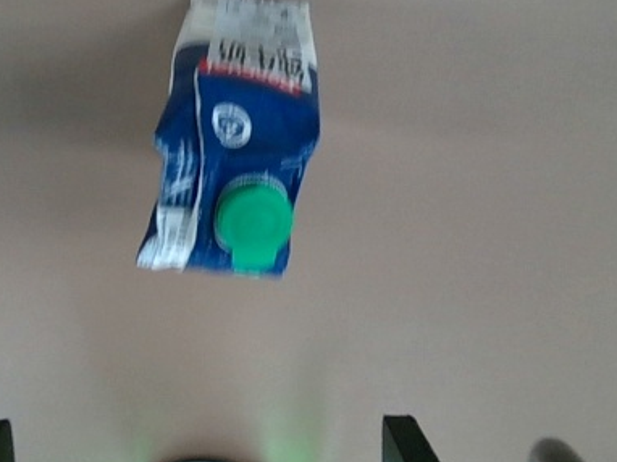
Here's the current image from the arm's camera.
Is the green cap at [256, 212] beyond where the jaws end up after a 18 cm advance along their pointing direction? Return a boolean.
False
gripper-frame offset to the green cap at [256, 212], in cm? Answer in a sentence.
It's 1.8 cm to the right, 4.4 cm up and 9.5 cm forward.
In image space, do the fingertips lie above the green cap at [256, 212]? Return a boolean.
False.
